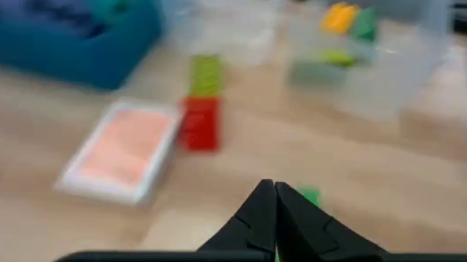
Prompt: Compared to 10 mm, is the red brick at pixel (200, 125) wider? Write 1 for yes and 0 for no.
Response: 1

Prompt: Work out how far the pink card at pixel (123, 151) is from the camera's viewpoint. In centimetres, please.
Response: 23.6 cm

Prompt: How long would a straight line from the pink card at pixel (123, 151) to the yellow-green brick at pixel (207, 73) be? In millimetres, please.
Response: 125 mm

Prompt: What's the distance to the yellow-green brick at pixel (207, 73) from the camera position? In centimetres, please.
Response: 31.2 cm

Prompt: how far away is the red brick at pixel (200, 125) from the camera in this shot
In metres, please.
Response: 0.243 m

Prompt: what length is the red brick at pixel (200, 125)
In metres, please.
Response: 0.046 m

